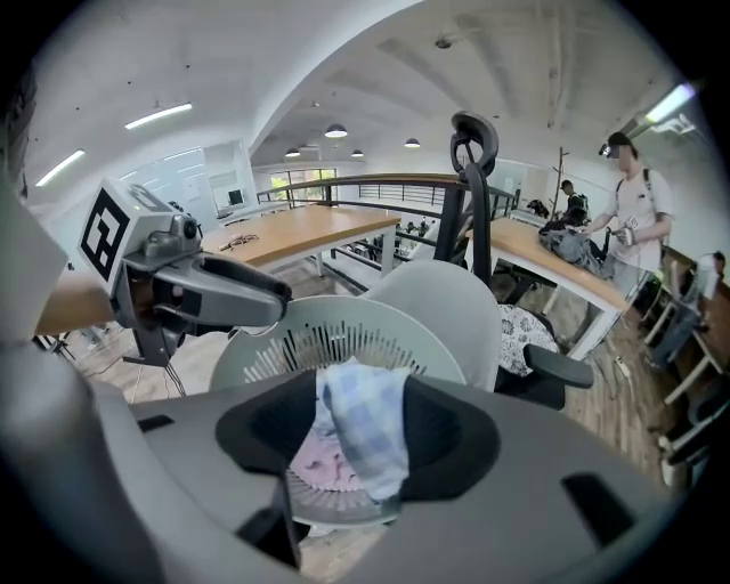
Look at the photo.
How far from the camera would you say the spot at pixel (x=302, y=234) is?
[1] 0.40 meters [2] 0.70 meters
[2] 0.70 meters
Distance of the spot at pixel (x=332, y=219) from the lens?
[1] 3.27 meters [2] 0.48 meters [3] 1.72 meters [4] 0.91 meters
[4] 0.91 meters
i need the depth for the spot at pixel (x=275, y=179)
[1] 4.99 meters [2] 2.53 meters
[1] 4.99 meters
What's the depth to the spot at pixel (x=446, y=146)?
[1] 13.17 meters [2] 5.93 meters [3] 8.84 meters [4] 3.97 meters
[4] 3.97 meters
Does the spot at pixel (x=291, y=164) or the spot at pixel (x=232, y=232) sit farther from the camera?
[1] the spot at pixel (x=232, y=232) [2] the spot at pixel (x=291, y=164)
[2] the spot at pixel (x=291, y=164)
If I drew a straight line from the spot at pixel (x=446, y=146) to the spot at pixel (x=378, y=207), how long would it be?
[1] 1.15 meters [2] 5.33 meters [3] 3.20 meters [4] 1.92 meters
[2] 5.33 meters
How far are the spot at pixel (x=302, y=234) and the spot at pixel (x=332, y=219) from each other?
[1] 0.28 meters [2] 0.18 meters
[1] 0.28 meters
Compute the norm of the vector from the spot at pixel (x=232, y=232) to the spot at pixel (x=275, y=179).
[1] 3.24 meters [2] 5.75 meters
[2] 5.75 meters
